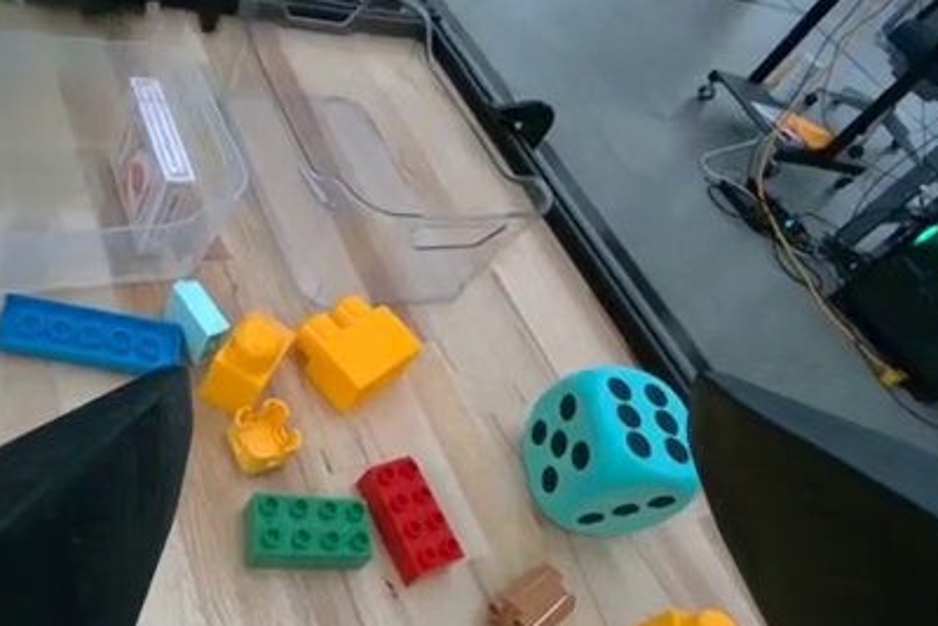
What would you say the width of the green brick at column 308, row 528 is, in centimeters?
3.5
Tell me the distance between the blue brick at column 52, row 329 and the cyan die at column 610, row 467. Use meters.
0.326
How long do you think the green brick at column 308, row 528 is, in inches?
2.6
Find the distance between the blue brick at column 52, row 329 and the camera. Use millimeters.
420
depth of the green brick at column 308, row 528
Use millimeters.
393
